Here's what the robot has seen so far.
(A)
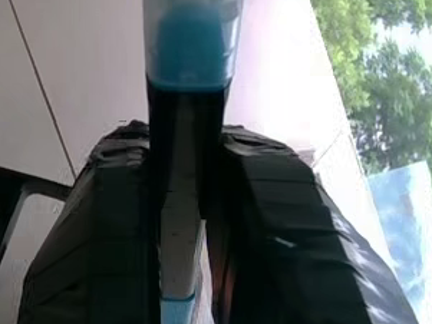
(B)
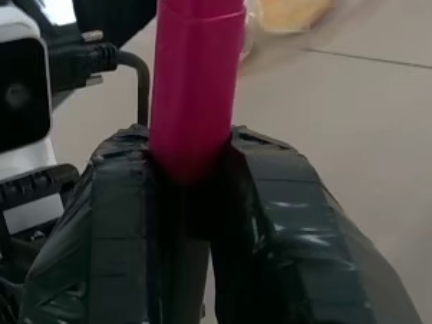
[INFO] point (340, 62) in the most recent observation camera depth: 427mm
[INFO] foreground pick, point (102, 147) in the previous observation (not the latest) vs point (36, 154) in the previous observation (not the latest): point (102, 147) in the previous observation (not the latest)
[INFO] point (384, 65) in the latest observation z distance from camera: 396mm
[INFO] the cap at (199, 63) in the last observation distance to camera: 77mm
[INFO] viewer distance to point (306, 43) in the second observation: 470mm
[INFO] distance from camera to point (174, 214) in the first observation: 94mm
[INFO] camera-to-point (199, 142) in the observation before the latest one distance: 85mm
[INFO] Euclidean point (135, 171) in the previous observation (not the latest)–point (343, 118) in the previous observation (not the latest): 593mm
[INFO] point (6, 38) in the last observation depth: 177mm
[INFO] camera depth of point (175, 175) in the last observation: 85mm
